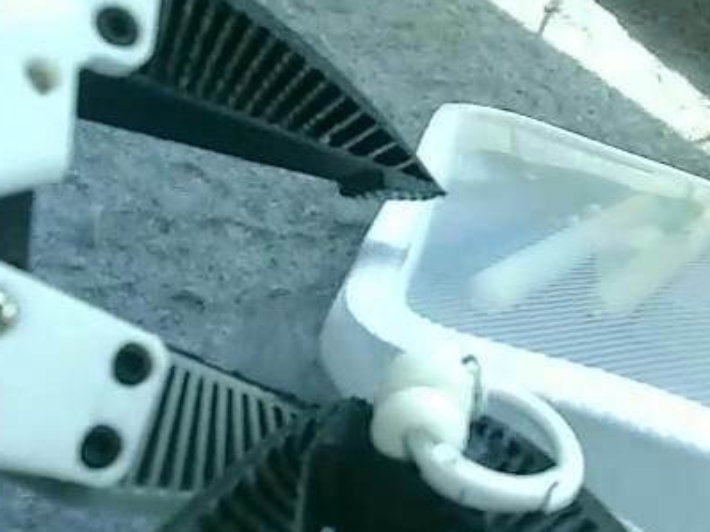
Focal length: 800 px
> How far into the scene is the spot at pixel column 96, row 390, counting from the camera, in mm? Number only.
109
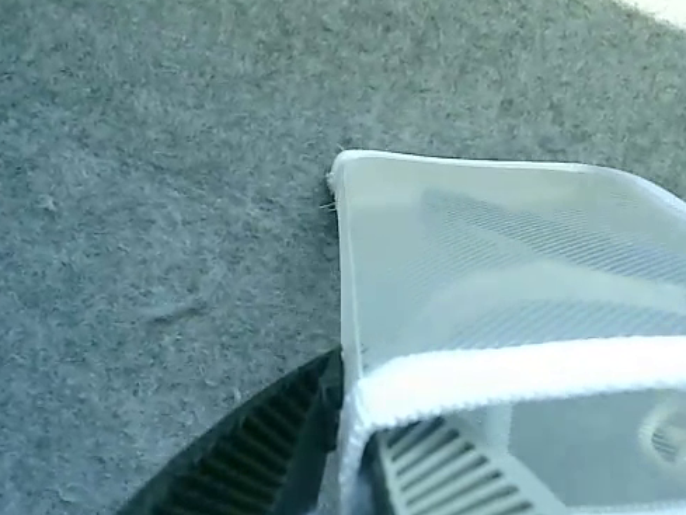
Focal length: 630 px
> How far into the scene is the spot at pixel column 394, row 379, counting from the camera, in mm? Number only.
109
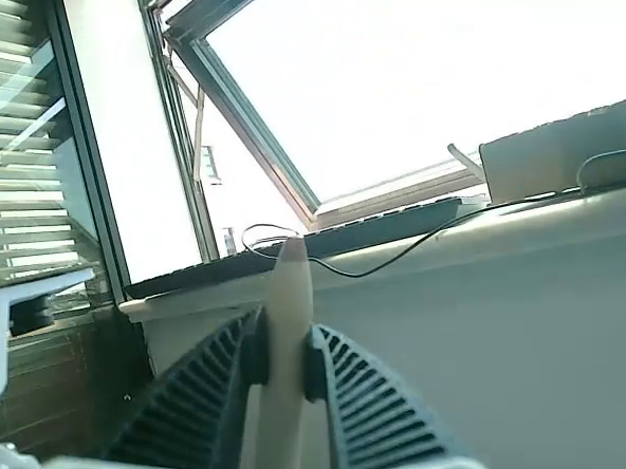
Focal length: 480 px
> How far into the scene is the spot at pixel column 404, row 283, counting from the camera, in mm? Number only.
433
